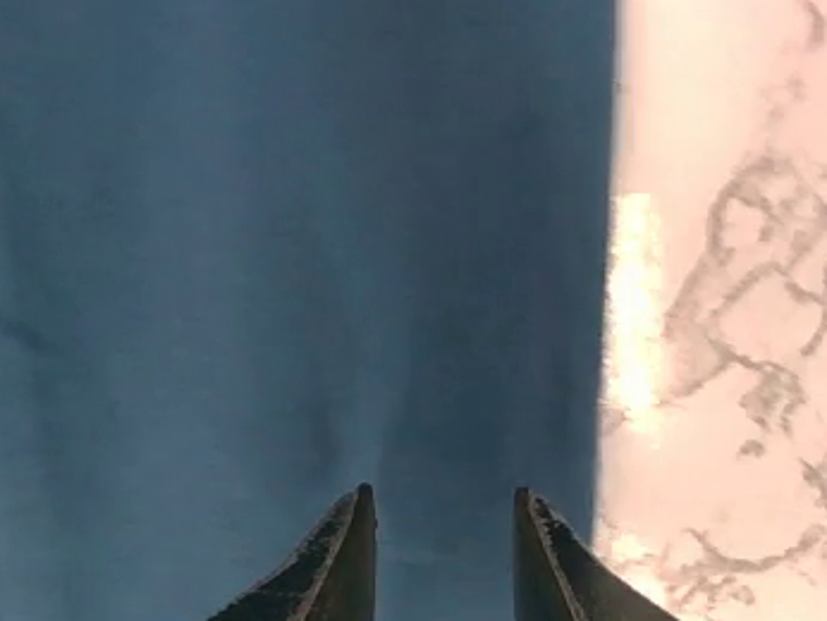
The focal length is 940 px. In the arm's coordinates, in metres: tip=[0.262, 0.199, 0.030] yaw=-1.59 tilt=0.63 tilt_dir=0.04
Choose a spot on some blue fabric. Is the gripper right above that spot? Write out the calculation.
Blue fabric: pixel (154, 156)
Going straight down, the gripper lands at: (446, 485)
Error right in the image: about -0.044 m
Error up in the image: about 0.057 m
Image right, in the arm's axes = (cos(yaw), sin(yaw)) = (cos(-1.59), sin(-1.59)) = (-0.019, -1.000)
Image up, in the arm's axes = (-sin(yaw), cos(yaw)) = (1.000, -0.019)
Move = error right * image right + error up * image up = -0.044 * (-0.019, -1.000) + 0.057 * (1.000, -0.019) = (0.058, 0.043) m
New position = tip + move = (0.262, 0.199) + (0.058, 0.043) = (0.320, 0.242) m
Distance to move = sqrt(0.058^2 + 0.043^2) = 0.072 m
Lined up (within 0.02 m)? 0.072 >= 0.02, so no
